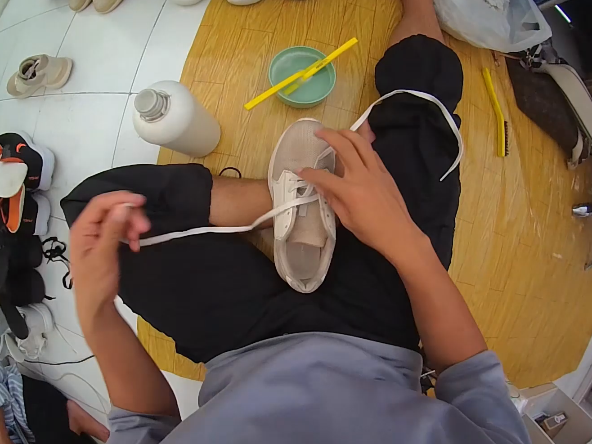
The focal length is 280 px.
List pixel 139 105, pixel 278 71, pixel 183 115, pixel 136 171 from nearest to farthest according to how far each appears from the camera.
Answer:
pixel 139 105, pixel 183 115, pixel 136 171, pixel 278 71

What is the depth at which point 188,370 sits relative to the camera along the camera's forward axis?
519mm

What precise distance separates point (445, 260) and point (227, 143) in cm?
42.0

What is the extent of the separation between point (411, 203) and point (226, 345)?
1.115 ft

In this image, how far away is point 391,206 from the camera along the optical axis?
30.1cm

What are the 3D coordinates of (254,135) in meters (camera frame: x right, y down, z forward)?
(-0.072, -0.157, 0.481)

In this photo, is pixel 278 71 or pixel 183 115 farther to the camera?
pixel 278 71

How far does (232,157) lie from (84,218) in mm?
307

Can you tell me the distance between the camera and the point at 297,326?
36.1 cm

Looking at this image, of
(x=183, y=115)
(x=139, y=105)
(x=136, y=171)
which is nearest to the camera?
(x=139, y=105)

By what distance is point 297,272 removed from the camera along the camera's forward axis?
1.439 feet

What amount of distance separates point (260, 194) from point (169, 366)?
441 mm

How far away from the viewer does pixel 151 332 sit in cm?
51.1

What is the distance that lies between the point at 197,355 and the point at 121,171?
1.014ft

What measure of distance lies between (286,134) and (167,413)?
445mm

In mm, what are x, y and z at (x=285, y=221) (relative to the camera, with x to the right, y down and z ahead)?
(-13, -1, 351)

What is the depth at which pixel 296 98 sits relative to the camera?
1.478ft

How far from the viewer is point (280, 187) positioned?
0.386 m

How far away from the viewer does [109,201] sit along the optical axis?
8.67 inches

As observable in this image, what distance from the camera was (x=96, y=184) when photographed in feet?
1.095

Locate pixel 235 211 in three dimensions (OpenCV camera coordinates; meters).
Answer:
(-0.089, -0.015, 0.405)
